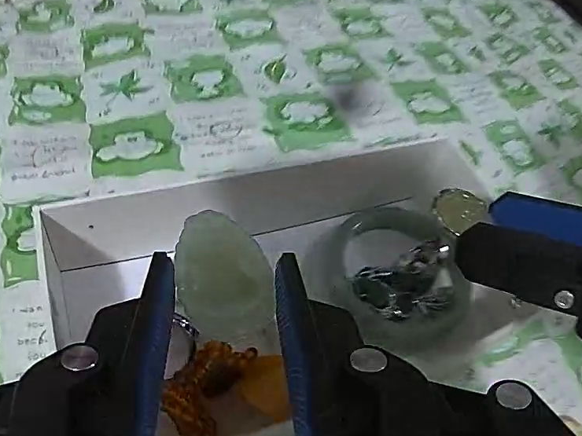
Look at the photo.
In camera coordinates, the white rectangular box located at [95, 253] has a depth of 189 mm.
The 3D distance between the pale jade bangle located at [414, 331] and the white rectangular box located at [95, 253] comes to 136 mm.
